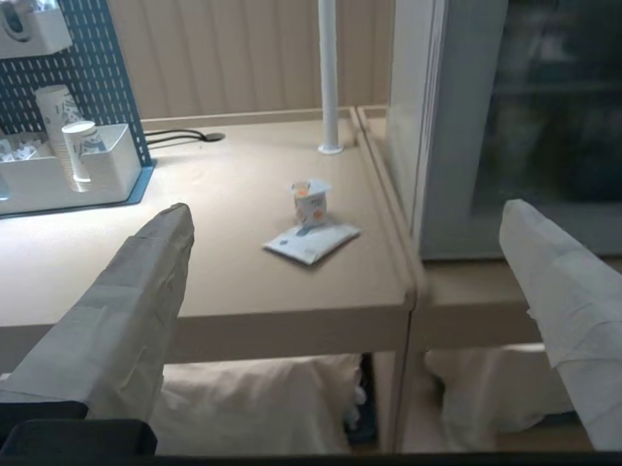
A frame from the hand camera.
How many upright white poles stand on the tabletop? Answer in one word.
One
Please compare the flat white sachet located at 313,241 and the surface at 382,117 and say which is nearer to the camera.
the flat white sachet located at 313,241
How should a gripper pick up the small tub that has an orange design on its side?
Grip it gently around the sides so that it isn't crushed or tipped over.
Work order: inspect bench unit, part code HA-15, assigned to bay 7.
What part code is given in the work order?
HA-15
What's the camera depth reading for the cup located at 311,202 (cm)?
65.7 cm
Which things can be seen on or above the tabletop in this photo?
A small tub, a flat packet, a white pole, a dark cable, and a pegboard with white bins and paper cups.
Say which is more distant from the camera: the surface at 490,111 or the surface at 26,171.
the surface at 26,171
